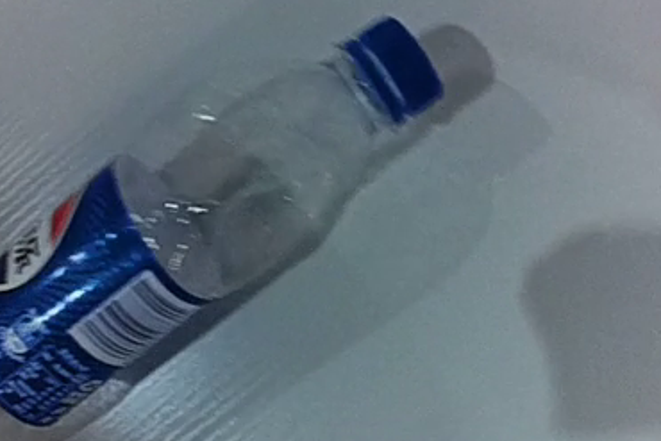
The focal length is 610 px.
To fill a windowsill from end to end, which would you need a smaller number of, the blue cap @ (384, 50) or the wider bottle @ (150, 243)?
the wider bottle
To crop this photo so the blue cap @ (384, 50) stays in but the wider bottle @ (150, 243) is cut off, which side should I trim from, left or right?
left
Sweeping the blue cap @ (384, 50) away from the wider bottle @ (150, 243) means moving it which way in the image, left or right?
right
